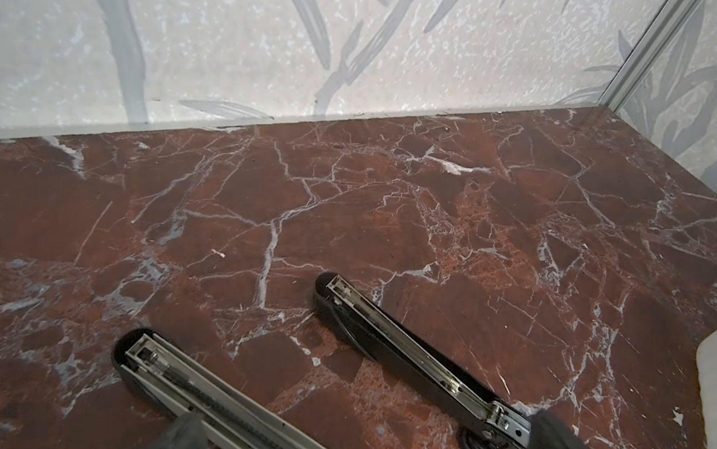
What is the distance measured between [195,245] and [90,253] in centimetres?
7.0

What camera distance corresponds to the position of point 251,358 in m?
0.26

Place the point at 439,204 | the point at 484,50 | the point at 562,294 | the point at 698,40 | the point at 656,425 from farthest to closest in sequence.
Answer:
1. the point at 698,40
2. the point at 484,50
3. the point at 439,204
4. the point at 562,294
5. the point at 656,425

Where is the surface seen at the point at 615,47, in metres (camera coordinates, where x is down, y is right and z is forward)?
(-0.295, 0.457, 0.650)

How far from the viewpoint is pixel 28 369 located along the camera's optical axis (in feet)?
0.73

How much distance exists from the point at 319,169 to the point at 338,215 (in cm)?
6.2

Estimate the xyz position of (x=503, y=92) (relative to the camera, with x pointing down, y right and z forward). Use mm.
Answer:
(-203, 239, 610)

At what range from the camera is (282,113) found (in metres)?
0.47

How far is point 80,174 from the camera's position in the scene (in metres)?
0.32

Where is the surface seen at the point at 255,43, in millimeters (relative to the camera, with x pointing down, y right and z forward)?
(-181, -110, 400)

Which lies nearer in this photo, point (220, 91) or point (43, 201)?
point (43, 201)

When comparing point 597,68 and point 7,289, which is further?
point 597,68

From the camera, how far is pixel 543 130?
56.3 centimetres

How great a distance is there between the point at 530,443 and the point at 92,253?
30.2 cm

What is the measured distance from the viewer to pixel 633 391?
30.1cm

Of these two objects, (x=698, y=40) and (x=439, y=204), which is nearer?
(x=439, y=204)

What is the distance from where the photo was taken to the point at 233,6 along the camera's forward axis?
14.56 inches

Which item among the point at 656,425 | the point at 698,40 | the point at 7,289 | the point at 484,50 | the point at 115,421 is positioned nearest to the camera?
the point at 115,421

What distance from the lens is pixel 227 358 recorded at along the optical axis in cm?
25.2

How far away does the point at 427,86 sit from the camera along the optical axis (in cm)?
53.4

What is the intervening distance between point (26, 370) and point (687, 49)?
929 millimetres

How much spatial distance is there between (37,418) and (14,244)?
12.4 cm

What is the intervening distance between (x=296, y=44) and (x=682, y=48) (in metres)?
0.67
